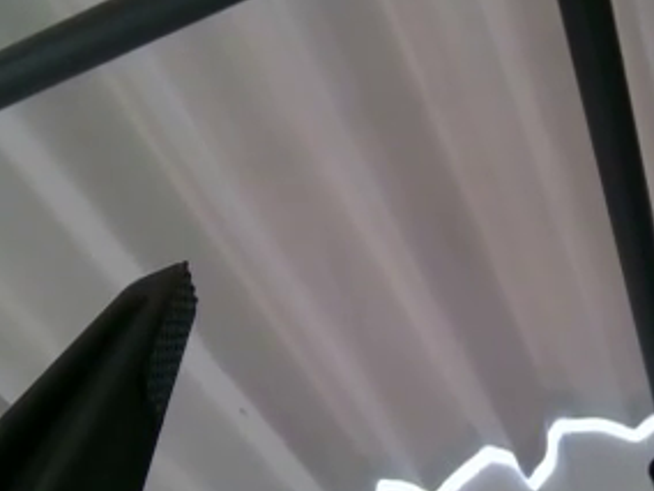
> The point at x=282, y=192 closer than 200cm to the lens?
yes
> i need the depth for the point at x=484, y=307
123.9cm
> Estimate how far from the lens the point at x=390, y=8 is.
96.1cm
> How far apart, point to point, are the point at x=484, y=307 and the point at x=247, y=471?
58.8cm
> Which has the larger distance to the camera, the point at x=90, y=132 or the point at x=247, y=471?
the point at x=247, y=471
